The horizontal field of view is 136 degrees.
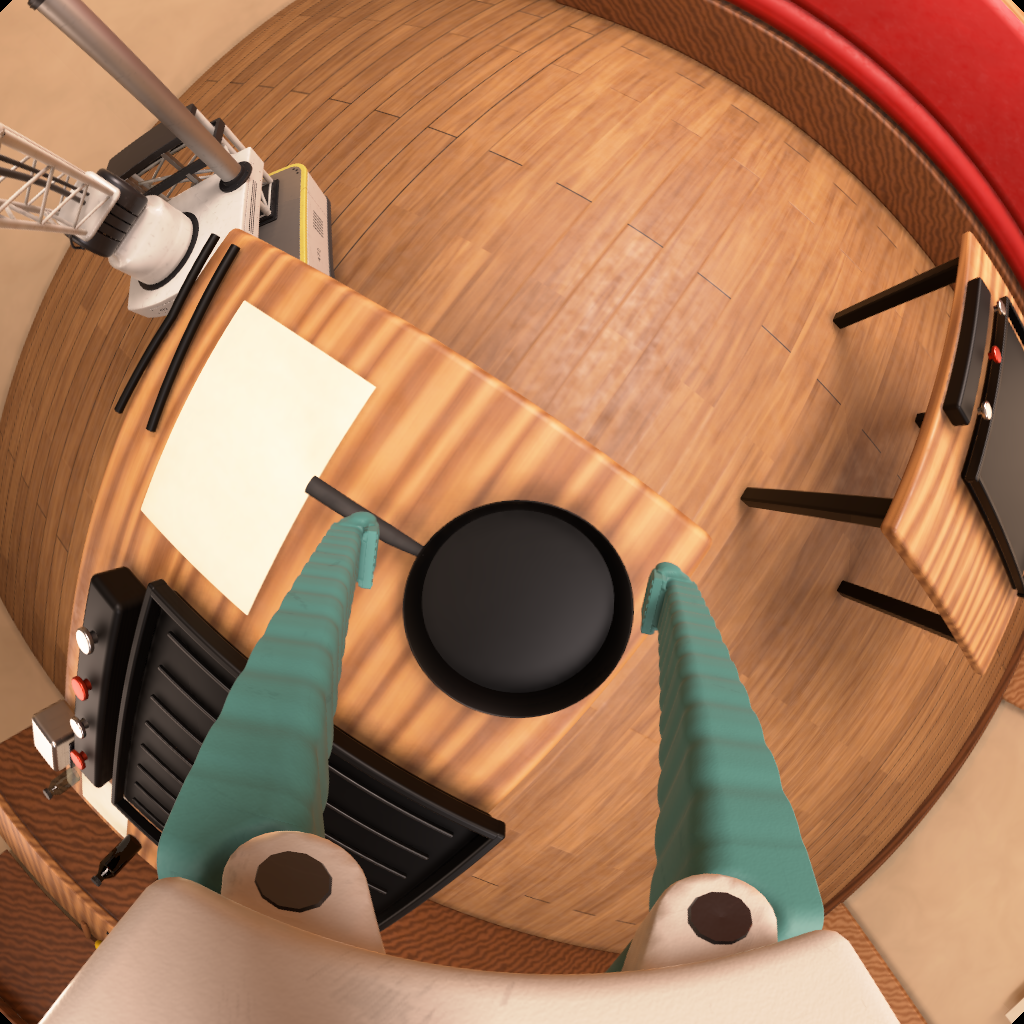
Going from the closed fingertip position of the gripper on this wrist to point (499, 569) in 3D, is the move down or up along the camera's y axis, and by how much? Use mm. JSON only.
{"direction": "down", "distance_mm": 26}

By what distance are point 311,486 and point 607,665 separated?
390 mm

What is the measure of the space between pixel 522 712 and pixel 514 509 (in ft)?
0.801

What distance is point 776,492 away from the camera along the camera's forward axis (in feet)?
3.422

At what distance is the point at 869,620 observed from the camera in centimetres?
127.1

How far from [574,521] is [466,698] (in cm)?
24.7

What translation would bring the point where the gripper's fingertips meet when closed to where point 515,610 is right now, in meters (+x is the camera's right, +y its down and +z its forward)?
(0.004, 0.076, 0.204)

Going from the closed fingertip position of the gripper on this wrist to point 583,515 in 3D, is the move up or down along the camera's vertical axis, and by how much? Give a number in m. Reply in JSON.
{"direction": "up", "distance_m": 0.037}

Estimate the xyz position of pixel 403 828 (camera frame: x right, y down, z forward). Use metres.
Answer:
(-0.163, 0.476, 0.512)

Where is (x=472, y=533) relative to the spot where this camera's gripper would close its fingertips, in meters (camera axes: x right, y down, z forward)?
(-0.046, -0.016, 0.196)

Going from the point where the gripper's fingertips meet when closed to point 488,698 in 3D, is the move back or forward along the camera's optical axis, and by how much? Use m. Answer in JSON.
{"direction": "forward", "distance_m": 0.196}

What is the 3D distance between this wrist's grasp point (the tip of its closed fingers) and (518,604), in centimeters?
21.5

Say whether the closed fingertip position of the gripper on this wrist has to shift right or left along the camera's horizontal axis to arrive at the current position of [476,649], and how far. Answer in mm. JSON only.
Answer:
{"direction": "left", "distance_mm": 44}

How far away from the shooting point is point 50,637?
1314 millimetres

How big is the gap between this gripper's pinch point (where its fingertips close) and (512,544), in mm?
197

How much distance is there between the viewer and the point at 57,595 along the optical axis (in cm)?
129.1

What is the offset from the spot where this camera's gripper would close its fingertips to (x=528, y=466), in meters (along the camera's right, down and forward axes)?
(0.019, -0.094, 0.195)

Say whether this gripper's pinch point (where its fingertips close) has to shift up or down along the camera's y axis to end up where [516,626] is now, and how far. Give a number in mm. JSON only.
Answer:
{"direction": "down", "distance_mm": 96}

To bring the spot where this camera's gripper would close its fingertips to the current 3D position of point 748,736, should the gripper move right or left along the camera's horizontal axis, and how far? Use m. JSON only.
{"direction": "right", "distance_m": 0.059}

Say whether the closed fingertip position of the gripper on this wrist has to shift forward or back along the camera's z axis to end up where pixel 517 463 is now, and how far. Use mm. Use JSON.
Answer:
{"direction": "forward", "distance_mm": 194}
